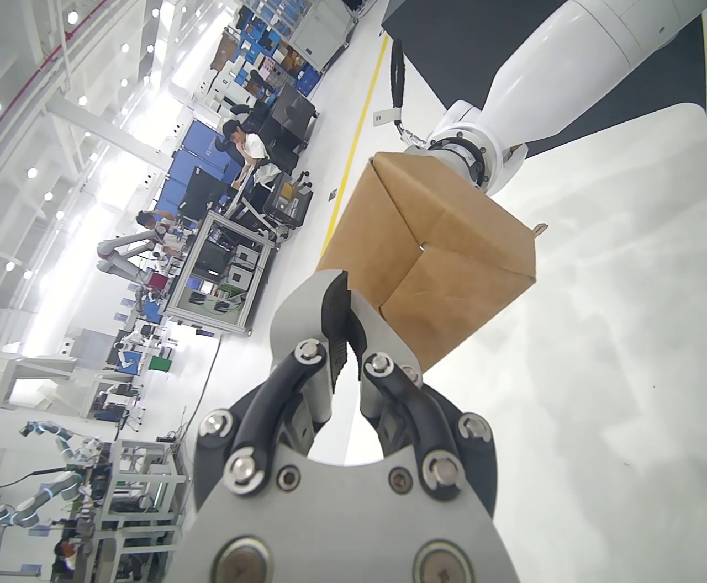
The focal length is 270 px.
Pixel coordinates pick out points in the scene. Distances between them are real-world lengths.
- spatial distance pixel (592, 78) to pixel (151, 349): 8.1 metres
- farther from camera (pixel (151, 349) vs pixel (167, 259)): pixel (151, 349)
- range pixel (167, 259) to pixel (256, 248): 1.2 metres
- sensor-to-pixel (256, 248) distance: 3.3 metres
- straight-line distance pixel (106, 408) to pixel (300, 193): 8.6 metres
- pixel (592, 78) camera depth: 0.2 metres
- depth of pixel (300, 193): 3.1 metres
